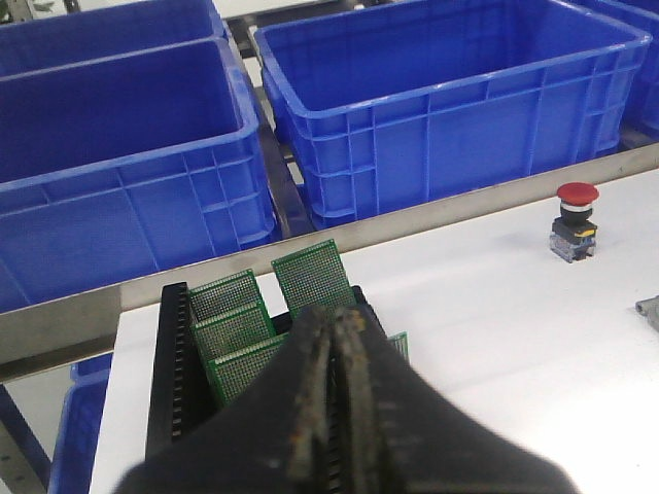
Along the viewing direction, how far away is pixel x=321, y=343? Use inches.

about 4.2 inches

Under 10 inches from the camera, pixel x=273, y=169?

no

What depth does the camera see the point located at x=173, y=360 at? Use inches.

about 14.1 inches

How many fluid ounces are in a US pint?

There are 16 US fluid ounces in a US pint.

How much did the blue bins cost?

The photo can't tell me what the blue bins cost.

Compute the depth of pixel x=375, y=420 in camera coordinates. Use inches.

about 2.9 inches

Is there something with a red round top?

Yes, a small object with a red round top stands on the white surface.

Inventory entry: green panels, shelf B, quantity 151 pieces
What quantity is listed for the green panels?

The entry lists 151 pieces.

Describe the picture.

Green panels stand in a black ribbed holder on a white surface, with blue plastic bins behind and a blurry dark gripper in the foreground.

